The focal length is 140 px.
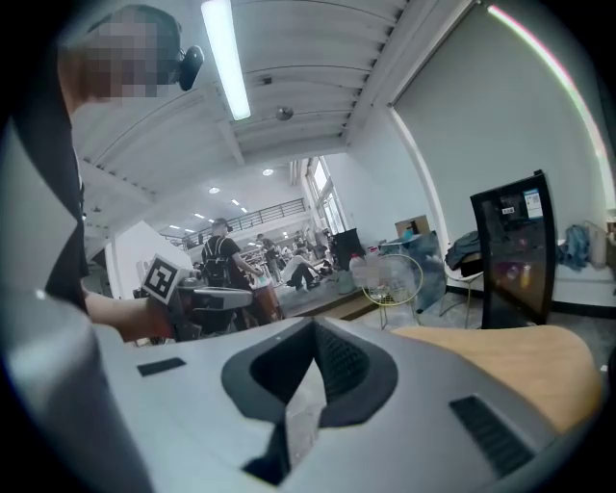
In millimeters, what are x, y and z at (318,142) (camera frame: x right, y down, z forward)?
(72, -1888, 2375)

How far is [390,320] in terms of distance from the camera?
4.641 feet

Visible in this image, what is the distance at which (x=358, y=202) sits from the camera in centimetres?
293.5

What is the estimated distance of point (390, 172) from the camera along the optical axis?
1.82 m

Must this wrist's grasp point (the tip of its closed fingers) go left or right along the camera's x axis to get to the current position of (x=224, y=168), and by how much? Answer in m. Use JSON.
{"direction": "left", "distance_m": 1.512}

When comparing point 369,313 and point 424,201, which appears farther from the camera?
point 369,313

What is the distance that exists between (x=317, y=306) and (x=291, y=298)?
73.8 cm

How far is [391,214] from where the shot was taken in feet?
6.89

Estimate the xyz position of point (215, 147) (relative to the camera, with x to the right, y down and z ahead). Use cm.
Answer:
(-149.7, -145.8, 169.3)

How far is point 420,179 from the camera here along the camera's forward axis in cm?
139.7

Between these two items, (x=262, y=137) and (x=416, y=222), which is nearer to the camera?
(x=416, y=222)

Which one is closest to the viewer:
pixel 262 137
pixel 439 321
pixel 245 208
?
pixel 439 321

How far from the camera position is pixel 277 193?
5608 millimetres

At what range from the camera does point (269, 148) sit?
220.0 centimetres

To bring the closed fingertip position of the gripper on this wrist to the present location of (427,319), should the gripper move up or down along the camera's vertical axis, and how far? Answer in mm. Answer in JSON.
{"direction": "down", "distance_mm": 712}

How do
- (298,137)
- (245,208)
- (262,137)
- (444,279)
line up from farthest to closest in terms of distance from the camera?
(245,208) > (298,137) > (262,137) > (444,279)

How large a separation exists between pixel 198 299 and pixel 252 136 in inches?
97.32

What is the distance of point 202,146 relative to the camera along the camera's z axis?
1.55 metres

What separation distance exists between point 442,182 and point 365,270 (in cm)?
160.2

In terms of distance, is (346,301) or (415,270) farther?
(346,301)

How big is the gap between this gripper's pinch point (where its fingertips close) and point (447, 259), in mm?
1647

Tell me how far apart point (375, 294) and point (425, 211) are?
1.26 m

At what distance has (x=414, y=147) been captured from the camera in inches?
55.58

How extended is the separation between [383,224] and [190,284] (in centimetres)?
262.6

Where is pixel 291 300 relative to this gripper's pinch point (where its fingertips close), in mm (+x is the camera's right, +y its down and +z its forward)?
(-404, 960, 2357)

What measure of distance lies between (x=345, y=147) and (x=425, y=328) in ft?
9.89

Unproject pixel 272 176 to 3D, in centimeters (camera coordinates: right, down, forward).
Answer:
(-171.8, -281.1, 557.4)
